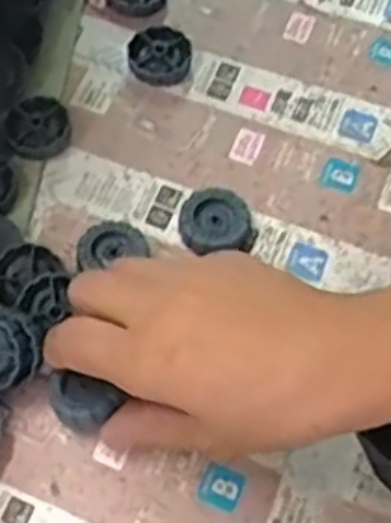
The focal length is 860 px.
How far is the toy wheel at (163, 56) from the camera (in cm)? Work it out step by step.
Endpoints: (127, 56), (192, 56)
Real size ≈ 4.0 cm
Size in the image = 192 − 127 = 65 px
Distance from the camera = focal length × real size ÷ size in the image = 860 × 4.0 ÷ 65 = 52.9 cm
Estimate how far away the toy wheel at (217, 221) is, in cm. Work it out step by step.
Endpoints: (177, 221), (252, 221)
Real size ≈ 4.1 cm
Size in the image = 252 − 177 = 75 px
Distance from the camera = focal length × real size ÷ size in the image = 860 × 4.1 ÷ 75 = 47.0 cm
